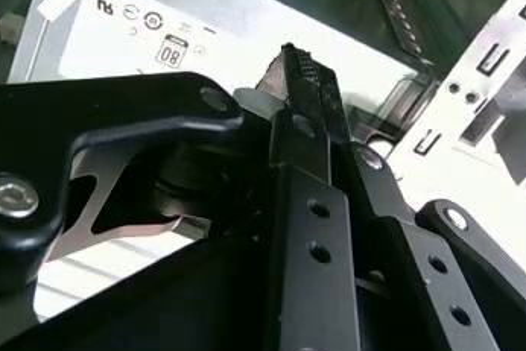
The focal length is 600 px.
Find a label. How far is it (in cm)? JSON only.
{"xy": [126, 34], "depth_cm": 21.3}
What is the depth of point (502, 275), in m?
0.099
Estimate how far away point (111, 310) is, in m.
0.069
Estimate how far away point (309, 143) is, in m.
0.115
